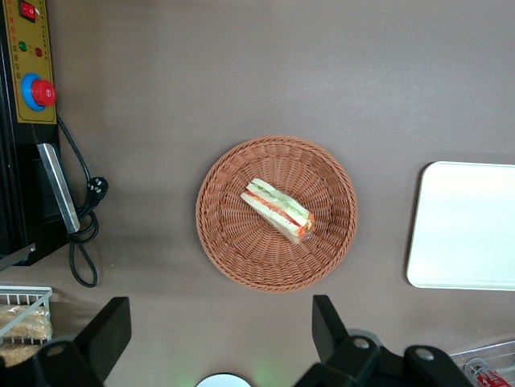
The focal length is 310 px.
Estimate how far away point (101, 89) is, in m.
0.57
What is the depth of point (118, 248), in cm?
63.0
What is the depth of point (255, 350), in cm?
68.4
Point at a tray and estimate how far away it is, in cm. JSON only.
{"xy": [467, 225], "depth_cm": 63.3}
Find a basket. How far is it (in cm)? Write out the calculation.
Position in the image: (234, 242)
Endpoints: (195, 214), (357, 214)
Apparent size = 357 - 195 = 162 px
Real size ≈ 29.5 cm
Distance = focal length · real size / apparent size = 310 · 29.5 / 162 = 56.5 cm
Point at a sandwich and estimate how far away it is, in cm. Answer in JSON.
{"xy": [277, 210], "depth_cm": 52.9}
